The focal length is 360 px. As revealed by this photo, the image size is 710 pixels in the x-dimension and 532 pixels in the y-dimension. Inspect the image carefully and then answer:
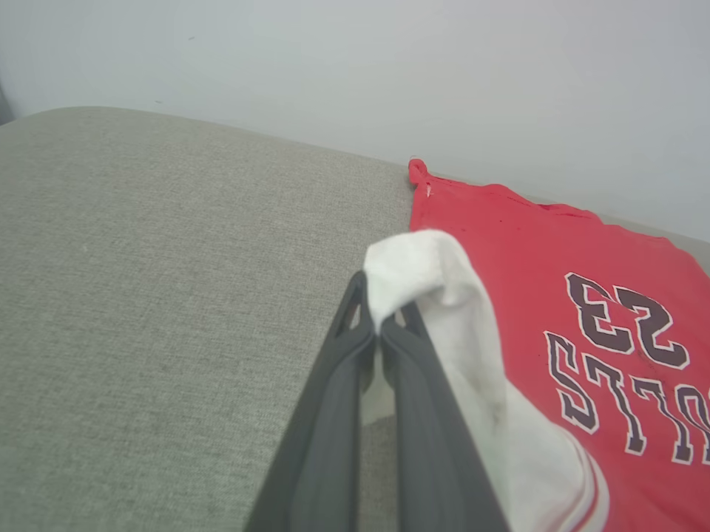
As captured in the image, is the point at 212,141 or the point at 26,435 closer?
the point at 26,435

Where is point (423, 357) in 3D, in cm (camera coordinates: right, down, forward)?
(1.3, 1.8, 7.0)

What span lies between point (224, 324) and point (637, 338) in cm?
30.1

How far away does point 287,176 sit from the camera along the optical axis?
0.357 metres

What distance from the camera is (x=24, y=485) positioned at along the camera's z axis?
0.492 ft

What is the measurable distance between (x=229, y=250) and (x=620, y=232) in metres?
0.432

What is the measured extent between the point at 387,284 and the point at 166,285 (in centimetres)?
18.8

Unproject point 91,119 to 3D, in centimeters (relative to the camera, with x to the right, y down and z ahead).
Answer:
(-27.9, -15.6, 39.5)

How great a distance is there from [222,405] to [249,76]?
545 mm

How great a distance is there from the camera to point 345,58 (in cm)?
53.8

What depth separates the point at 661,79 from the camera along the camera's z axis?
1.624 ft

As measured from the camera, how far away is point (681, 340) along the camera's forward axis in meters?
0.266

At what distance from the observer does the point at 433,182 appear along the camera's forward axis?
396 millimetres

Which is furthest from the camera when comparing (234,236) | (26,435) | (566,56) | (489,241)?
(566,56)

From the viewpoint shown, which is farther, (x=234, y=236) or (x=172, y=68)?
(x=172, y=68)

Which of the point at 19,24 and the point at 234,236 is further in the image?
the point at 19,24

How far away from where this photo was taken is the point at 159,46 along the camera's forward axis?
56.0 cm

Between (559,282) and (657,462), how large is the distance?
14.9cm

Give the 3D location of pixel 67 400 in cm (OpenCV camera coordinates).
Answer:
(-13.1, 6.1, 17.4)

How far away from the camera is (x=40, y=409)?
16.9 cm

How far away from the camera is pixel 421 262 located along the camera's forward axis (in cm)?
8.4

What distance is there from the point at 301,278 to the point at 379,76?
0.431m

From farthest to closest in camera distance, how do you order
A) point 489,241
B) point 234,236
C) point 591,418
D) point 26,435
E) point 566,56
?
point 566,56 → point 489,241 → point 234,236 → point 591,418 → point 26,435
